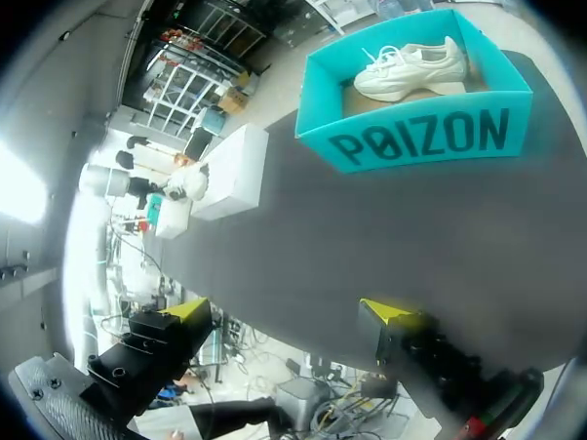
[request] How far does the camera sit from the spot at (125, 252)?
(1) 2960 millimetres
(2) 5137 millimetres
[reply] (1)
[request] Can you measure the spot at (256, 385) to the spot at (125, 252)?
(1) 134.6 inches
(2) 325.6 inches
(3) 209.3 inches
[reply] (1)
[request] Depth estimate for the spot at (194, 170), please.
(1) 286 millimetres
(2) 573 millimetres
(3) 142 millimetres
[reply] (2)
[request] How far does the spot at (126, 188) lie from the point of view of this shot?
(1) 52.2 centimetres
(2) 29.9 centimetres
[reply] (1)
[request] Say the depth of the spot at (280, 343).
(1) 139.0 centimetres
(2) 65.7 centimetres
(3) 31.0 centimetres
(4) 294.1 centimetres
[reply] (1)
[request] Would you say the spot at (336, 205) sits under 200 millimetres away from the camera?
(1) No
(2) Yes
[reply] (1)
